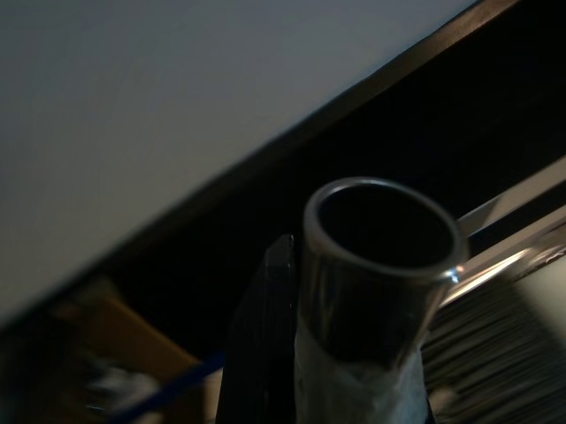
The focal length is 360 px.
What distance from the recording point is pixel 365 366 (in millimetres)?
69

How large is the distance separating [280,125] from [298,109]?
0.024 meters

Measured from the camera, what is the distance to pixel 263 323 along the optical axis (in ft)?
0.234

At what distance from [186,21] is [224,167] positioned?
0.514 feet

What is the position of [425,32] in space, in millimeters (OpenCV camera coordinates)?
(135, -177, 336)

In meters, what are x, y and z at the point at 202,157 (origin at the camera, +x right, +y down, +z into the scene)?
(-0.083, -0.058, 0.352)

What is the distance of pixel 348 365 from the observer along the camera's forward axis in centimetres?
6.9

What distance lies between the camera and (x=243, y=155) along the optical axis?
0.369 meters

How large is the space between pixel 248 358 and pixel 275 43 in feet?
0.929

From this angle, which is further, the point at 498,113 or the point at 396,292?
the point at 498,113

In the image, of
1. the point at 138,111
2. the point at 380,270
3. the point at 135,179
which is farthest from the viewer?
the point at 135,179

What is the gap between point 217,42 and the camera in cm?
26.4

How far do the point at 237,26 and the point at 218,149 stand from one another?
12.3 centimetres

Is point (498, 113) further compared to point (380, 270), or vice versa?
point (498, 113)

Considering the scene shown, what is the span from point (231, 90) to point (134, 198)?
0.143 m

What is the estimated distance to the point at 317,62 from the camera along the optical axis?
1.073 ft

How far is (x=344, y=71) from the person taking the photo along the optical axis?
342mm

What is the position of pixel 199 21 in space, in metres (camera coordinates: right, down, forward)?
(-0.060, -0.136, 0.244)

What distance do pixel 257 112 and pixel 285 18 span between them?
90 mm

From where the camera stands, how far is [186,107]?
296 mm

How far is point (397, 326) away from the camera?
0.067 metres

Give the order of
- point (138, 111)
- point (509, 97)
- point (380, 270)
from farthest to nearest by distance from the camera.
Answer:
point (509, 97) → point (138, 111) → point (380, 270)

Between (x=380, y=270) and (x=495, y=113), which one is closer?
(x=380, y=270)
